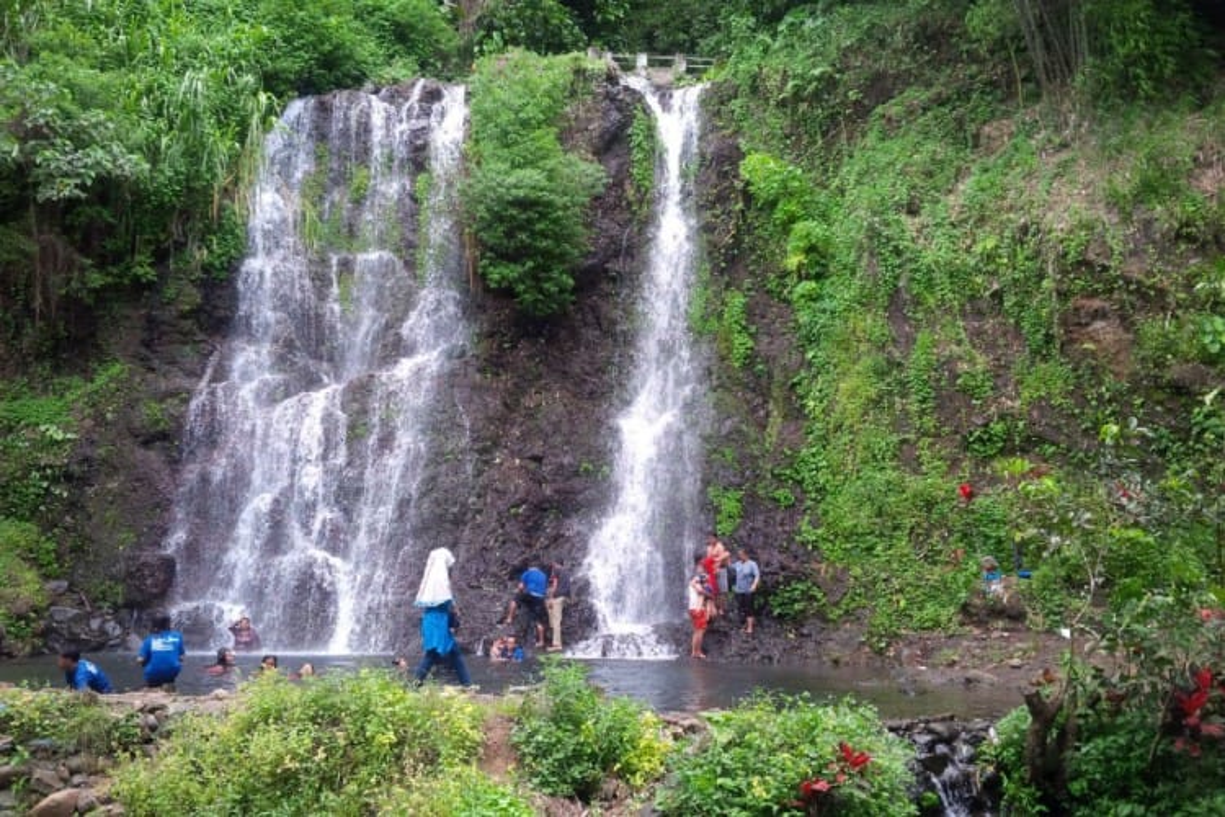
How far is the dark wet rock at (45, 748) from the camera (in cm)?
873.4
